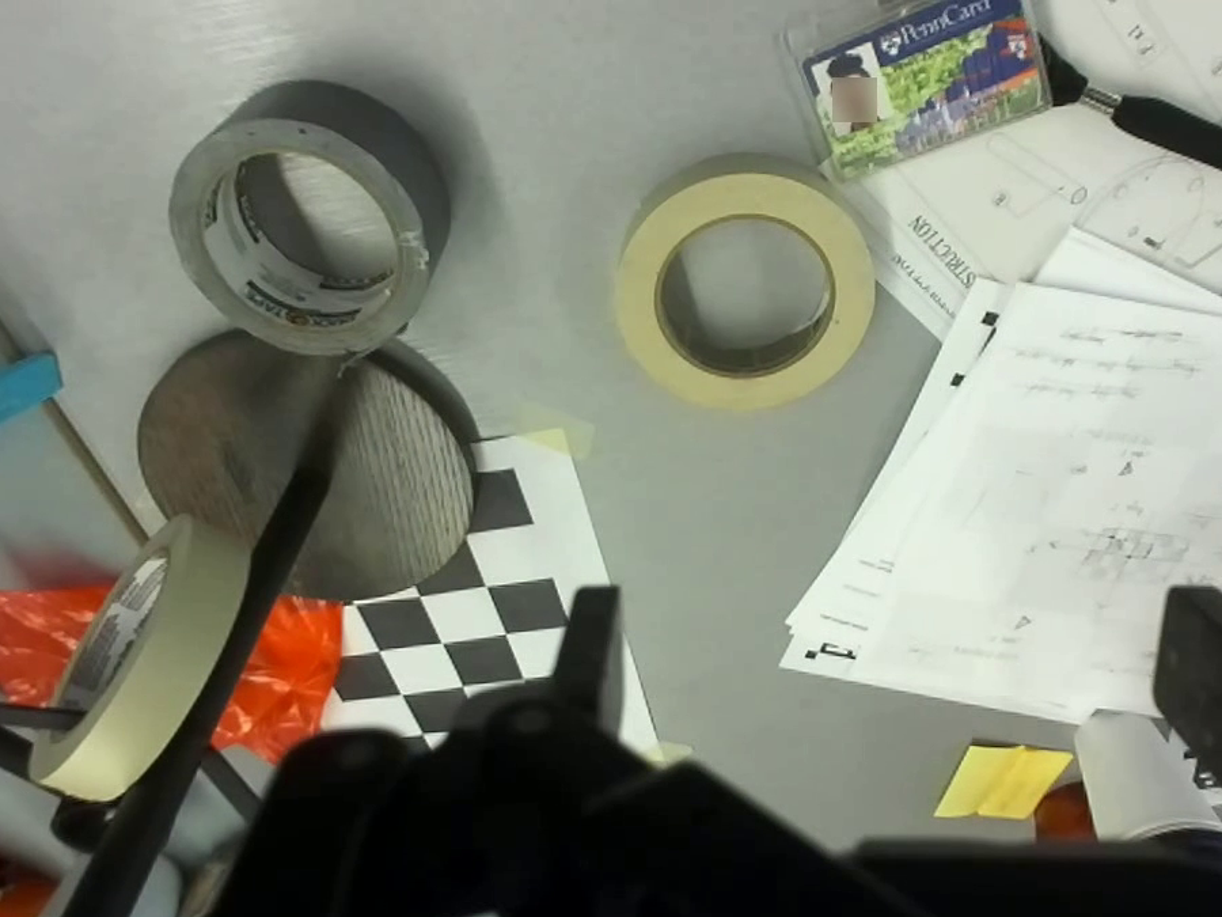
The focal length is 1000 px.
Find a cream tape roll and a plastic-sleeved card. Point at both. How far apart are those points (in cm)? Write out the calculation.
Cream tape roll: pixel (162, 626), depth ≈ 35.4 cm
Plastic-sleeved card: pixel (934, 76), depth ≈ 40.2 cm
Difference in the image plane ≈ 35.8 cm
Depth difference = 40.2 - 35.4 = 4.8 cm
Straight-line distance = √(difference in the image plane² + depth difference²) = √(35.8² + 4.8²) = 36.1 cm
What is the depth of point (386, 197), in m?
0.393
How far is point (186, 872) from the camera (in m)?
0.749
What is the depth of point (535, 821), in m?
0.105
